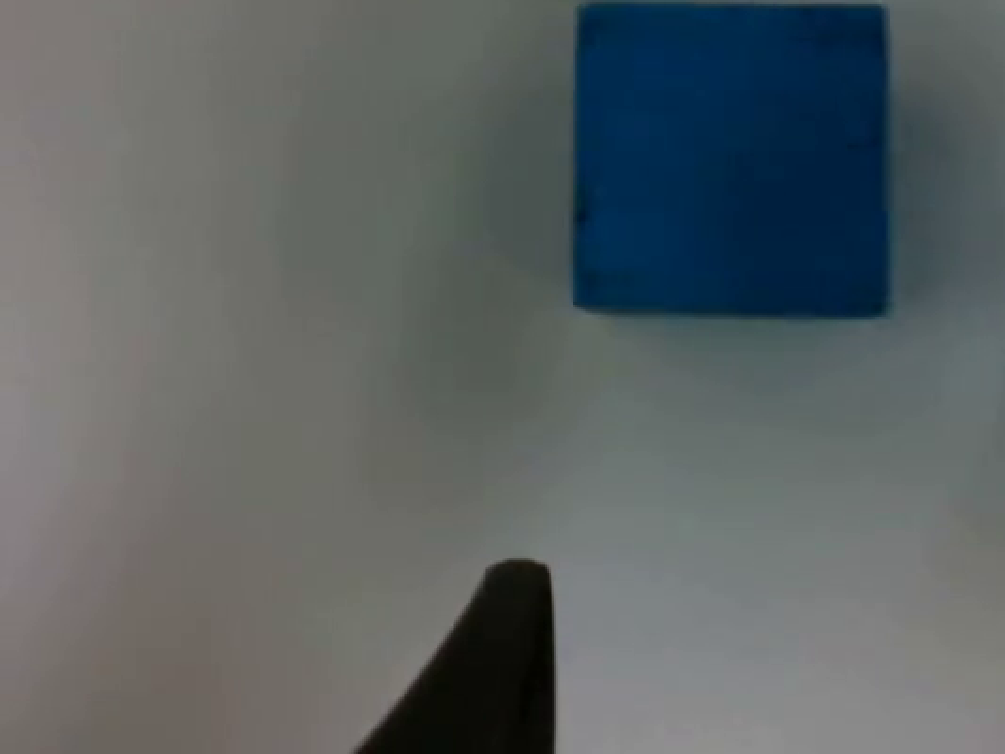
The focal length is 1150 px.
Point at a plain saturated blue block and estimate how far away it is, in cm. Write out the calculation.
Pixel: (734, 161)
Edges: (575, 157), (886, 162)
Apparent size = √((886 - 575)² + (162 - 157)²) = 311 px
Physical size ≈ 4.8 cm
Distance from the camera = focal length · physical size / apparent size = 1150 · 4.8 / 311 = 17.7 cm
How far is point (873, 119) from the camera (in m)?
0.179
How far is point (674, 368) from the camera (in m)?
0.225
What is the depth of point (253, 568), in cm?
22.8
